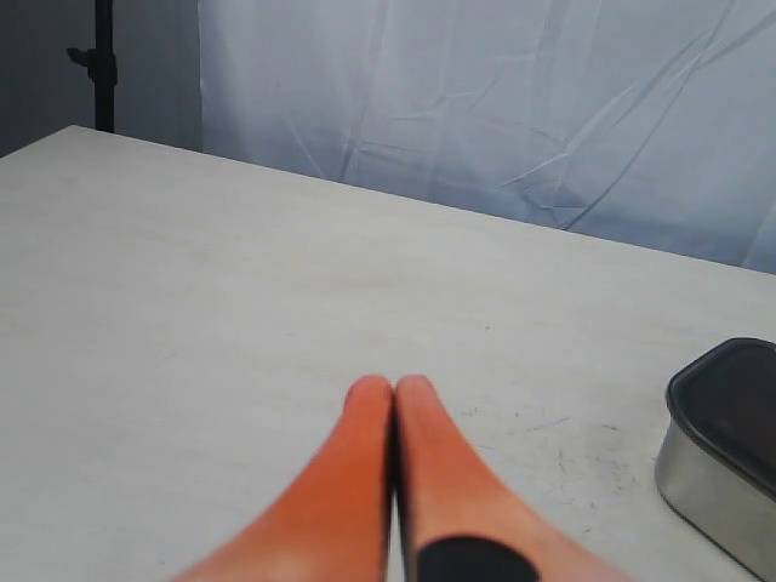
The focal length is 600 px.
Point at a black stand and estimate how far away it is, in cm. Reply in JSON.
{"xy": [101, 61], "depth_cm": 72.7}
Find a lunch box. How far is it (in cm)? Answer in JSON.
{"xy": [709, 491], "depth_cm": 33.7}
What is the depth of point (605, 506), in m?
0.36
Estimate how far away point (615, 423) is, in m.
0.42
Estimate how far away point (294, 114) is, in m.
0.75
